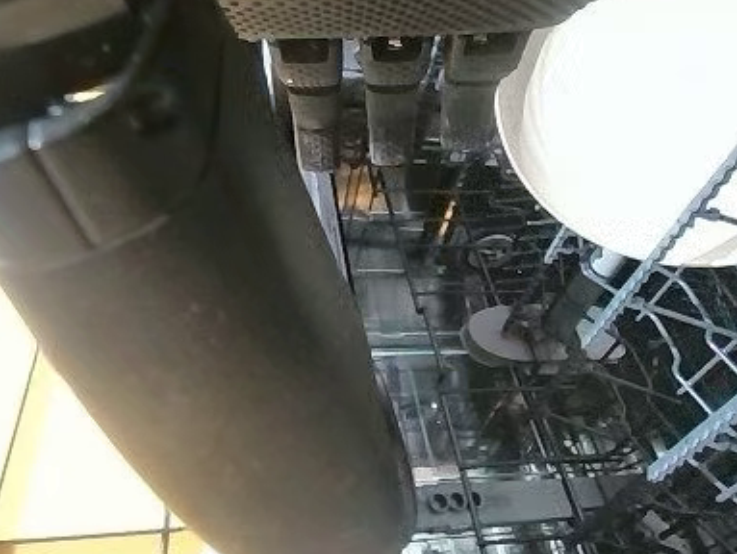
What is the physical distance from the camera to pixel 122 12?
4.7 centimetres

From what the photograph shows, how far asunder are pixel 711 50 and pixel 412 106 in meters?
0.256

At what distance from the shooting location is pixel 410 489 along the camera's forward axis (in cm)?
9.8

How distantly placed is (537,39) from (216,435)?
36.7cm

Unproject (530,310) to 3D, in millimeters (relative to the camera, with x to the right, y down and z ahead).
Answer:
(144, 30, 533)

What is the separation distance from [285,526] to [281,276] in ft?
0.131

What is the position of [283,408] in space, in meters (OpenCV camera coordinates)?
(-0.010, 0.015, 0.068)

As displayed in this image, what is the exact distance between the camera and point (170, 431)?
66mm

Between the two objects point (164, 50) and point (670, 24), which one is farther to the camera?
point (670, 24)

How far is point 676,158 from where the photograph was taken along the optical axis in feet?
1.226

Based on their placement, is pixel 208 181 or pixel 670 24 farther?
pixel 670 24

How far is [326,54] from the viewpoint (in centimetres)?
12.5

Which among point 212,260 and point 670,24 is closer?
point 212,260

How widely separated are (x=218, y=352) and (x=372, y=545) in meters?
0.049

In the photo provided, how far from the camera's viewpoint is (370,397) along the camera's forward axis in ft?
0.261

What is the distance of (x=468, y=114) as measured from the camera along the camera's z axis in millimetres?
148

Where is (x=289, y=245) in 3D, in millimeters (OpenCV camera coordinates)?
(-9, -3, 62)

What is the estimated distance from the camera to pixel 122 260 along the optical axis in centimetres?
5.2

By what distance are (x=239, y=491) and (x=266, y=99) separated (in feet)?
0.159

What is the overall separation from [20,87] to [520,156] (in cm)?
40.5

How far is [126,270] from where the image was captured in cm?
5.3
